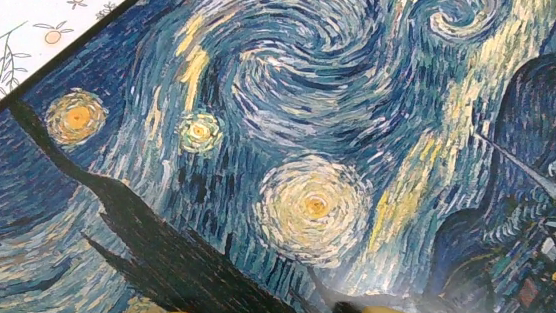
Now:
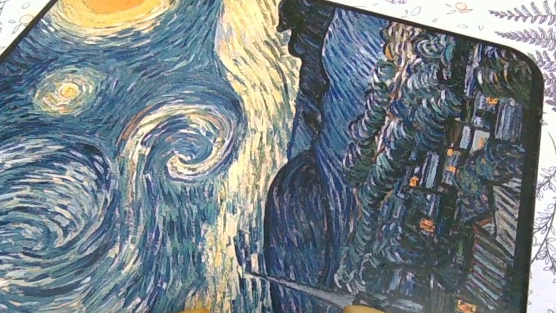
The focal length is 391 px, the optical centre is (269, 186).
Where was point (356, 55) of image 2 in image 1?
out of view
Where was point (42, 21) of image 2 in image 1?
out of view
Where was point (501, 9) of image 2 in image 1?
out of view
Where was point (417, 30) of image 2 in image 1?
out of view
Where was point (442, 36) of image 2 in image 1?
out of view
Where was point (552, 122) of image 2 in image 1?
out of view
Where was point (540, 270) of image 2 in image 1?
out of view
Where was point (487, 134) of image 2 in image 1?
out of view
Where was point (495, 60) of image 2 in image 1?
out of view
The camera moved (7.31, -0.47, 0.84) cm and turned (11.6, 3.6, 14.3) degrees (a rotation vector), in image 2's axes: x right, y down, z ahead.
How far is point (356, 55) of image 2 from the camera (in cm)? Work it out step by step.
In image 1: out of view, so can't triangulate
Depth: about 13.6 cm
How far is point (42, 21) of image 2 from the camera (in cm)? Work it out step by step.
In image 1: out of view, so can't triangulate
Depth: about 14.8 cm
